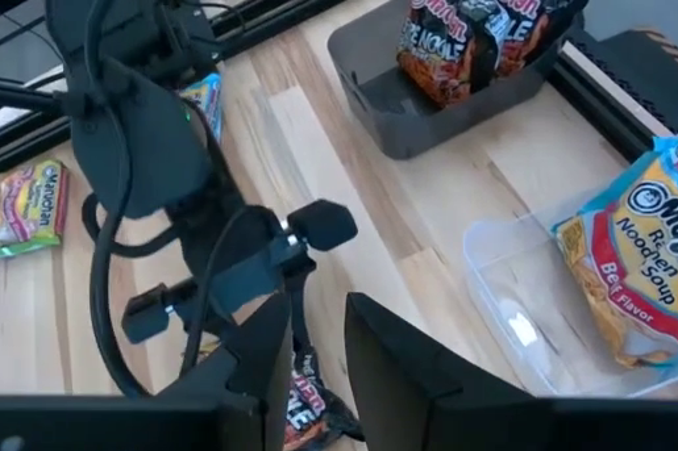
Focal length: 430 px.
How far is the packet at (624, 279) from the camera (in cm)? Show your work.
Physical span ~ 13.5 cm
Edge pixels: (624, 172), (624, 364)
Apparent span = 364 - 172 = 192 px
Distance = focal length * physical span / apparent span = 430 * 13.5 / 192 = 30.2 cm
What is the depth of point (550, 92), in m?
0.430
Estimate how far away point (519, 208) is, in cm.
39.0
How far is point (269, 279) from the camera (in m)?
0.271
